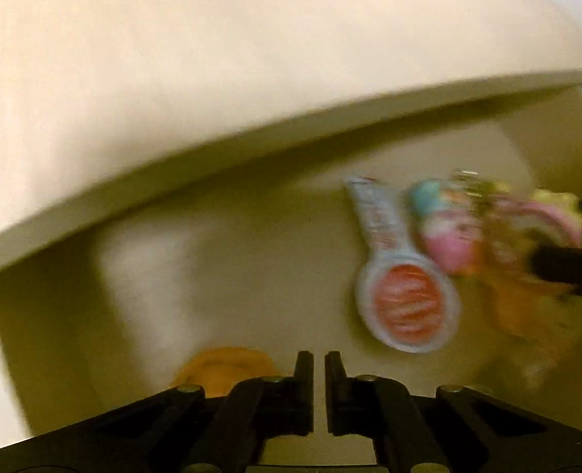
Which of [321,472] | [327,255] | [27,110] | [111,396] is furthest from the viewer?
[327,255]

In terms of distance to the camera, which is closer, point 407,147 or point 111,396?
point 111,396

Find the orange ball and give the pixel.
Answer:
(225, 373)

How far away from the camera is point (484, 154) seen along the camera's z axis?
280mm

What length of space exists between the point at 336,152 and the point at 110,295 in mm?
163

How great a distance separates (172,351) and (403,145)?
202 mm

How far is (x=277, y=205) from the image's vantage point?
22.8 centimetres

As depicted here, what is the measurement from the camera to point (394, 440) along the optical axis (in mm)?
67

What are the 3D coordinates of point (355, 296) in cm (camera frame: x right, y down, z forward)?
(3.6, 3.3, 21.7)

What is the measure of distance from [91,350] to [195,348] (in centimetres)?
5.6

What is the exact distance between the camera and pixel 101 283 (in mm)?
190

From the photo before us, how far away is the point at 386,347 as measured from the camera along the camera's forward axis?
0.687ft

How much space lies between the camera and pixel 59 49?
0.096 metres

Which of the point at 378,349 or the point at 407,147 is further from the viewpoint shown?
the point at 407,147

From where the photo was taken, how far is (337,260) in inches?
8.76

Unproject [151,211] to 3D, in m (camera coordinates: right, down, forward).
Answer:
(-0.079, -0.015, 0.211)

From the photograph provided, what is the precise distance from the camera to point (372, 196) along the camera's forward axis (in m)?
0.231

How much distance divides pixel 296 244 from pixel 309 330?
49 mm
